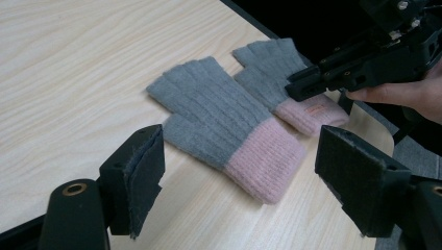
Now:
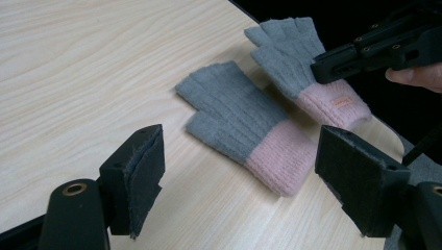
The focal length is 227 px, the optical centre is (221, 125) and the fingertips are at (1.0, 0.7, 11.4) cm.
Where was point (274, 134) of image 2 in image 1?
[256, 136]
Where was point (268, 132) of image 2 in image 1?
[249, 134]
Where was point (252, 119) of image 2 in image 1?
[232, 120]
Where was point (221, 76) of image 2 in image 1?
[198, 74]
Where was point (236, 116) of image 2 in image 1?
[214, 117]
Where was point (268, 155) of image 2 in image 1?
[249, 159]
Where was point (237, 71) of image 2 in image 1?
[216, 67]
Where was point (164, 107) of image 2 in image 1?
[134, 111]
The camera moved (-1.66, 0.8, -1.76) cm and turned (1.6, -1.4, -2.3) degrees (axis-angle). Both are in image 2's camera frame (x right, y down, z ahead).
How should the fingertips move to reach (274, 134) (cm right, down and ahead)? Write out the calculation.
Same point in image 1: (256, 136)
Lens distortion: small
With the camera's turn undone = (256, 136) rotated by (-1.6, 1.4, 2.3) degrees = (261, 144)
Parallax in x = 261 - 274 = -13 px
Pixels from centre = 261 - 221 = 40 px
Depth = (focal length * move right - pixels from centre * move ahead) / parallax = (227 * (-1.66) - 40 * (-1.76)) / (-13) = (-376.82 - (-70.4)) / (-13) = -306.42 / (-13) = 23.6 cm
Right of the camera = (x - centre x) * depth / focal length = (274 - 221) * 23.6 / 227 = 5.5 cm
Down from the camera = (y - centre y) * depth / focal length = (134 - 125) * 23.6 / 227 = 0.9 cm
Offset = (right, down, depth) - fingertips = (5.5, 0.9, 23.6) - (1.0, 0.7, 11.4) = (4.5, 0.2, 12.2) cm
Would closing now pinch that exact spot? no
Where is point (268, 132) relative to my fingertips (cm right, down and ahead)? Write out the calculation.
Same point in image 1: (249, 134)
Lens distortion: small
With the camera's turn undone = (249, 134) rotated by (-1.6, 1.4, 2.3) degrees = (254, 142)
Parallax in x = 254 - 268 = -14 px
Pixels from centre = 254 - 221 = 33 px
Depth = (focal length * move right - pixels from centre * move ahead) / parallax = (227 * (-1.66) - 33 * (-1.76)) / (-14) = (-376.82 - (-58.08)) / (-14) = -318.74 / (-14) = 22.8 cm
Right of the camera = (x - centre x) * depth / focal length = (268 - 221) * 22.8 / 227 = 4.7 cm
Down from the camera = (y - centre y) * depth / focal length = (132 - 125) * 22.8 / 227 = 0.7 cm
Offset = (right, down, depth) - fingertips = (4.7, 0.7, 22.8) - (1.0, 0.7, 11.4) = (3.7, 0.0, 11.4) cm
Would closing now pinch that exact spot? no
